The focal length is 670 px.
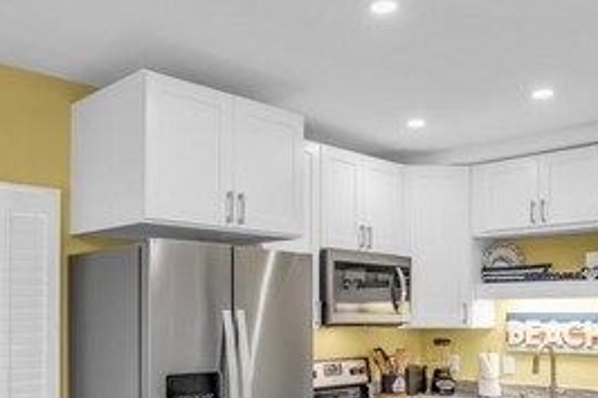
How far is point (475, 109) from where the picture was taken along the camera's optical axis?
3776mm

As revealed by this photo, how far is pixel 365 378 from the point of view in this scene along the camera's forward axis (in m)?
4.41

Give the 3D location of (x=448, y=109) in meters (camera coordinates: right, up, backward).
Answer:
(0.79, 0.46, -3.77)

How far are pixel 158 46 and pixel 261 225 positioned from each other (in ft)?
3.03

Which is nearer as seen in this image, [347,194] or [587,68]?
[587,68]

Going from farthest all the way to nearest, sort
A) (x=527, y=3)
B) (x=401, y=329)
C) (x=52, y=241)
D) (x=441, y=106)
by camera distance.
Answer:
(x=401, y=329) → (x=441, y=106) → (x=52, y=241) → (x=527, y=3)

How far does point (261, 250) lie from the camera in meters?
3.08

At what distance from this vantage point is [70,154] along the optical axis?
3.24 metres

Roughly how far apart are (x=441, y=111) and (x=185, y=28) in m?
1.64

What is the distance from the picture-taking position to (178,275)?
273cm

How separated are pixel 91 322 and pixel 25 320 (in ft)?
0.95

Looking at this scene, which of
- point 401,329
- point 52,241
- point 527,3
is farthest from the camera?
point 401,329

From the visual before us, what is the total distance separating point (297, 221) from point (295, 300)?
17.2 inches

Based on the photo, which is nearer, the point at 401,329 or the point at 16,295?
the point at 16,295

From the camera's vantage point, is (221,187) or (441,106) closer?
(221,187)

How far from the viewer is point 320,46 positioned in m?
2.91

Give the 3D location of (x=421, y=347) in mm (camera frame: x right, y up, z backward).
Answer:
(905, -1120, -4908)

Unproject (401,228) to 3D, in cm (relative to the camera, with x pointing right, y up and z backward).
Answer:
(67, -22, -450)

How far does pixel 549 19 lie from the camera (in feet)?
8.96

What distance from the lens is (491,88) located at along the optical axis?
11.4 ft

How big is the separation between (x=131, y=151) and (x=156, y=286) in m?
0.61

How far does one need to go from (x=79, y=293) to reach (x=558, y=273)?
2.86 meters

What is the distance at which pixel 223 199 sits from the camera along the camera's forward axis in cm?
306
